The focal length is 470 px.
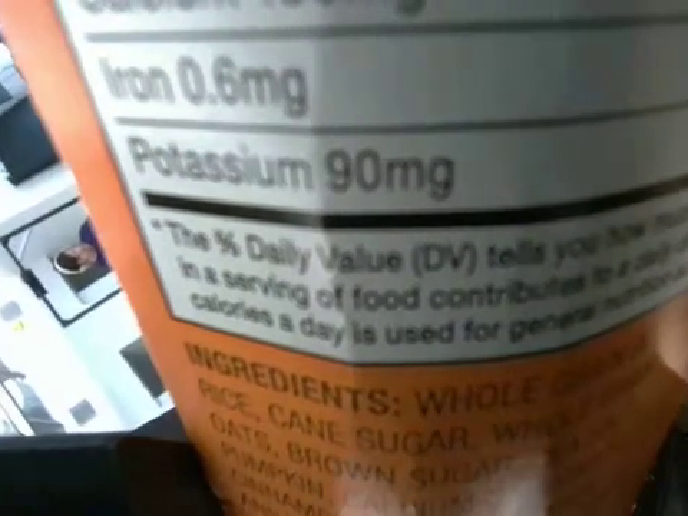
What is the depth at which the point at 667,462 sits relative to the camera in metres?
0.054

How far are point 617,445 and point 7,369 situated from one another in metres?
2.848

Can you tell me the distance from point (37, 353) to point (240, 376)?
2.801 m

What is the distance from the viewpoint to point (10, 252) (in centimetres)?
242.5

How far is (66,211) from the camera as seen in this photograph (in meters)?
2.515

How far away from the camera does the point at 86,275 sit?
8.136 feet

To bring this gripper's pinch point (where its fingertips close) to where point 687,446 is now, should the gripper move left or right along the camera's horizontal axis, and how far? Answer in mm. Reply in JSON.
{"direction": "right", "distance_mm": 21}

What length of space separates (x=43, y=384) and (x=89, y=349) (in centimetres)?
25.0

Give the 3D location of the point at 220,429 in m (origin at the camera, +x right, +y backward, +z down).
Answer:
(-0.013, -0.049, 0.018)

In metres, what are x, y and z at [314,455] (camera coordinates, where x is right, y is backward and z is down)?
(-0.003, -0.046, 0.019)

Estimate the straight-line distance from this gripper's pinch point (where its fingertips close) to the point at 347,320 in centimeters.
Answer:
7.3

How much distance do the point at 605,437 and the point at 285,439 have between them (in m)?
0.035

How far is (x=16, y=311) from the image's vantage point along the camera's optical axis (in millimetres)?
2389

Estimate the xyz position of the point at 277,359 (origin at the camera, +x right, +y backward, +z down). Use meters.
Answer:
(-0.006, -0.043, 0.009)

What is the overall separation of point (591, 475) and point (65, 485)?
52 millimetres

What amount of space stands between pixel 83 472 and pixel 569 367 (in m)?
0.042

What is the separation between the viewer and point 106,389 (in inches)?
96.37

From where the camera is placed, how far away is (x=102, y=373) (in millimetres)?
2449

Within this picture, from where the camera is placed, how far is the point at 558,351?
0.134 ft

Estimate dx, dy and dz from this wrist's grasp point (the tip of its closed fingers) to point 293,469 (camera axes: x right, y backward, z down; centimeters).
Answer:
(-2.5, 6.0, 0.1)

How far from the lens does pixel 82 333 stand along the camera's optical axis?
2.447 m
